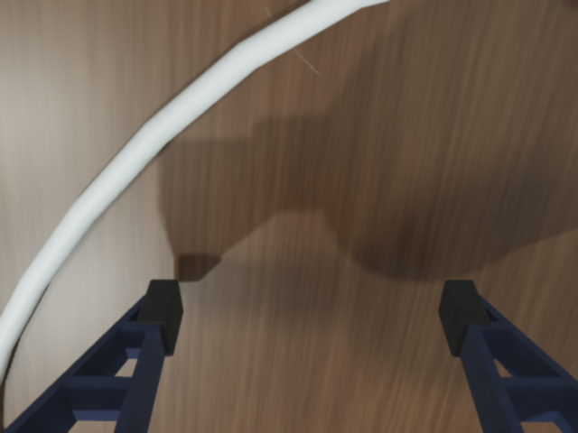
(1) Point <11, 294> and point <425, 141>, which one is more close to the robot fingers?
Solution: That would be point <425, 141>.
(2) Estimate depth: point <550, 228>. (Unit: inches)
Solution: Somewhere near 5.5 inches.
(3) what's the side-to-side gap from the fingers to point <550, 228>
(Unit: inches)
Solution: For point <550, 228>: 2.6 inches to the right.
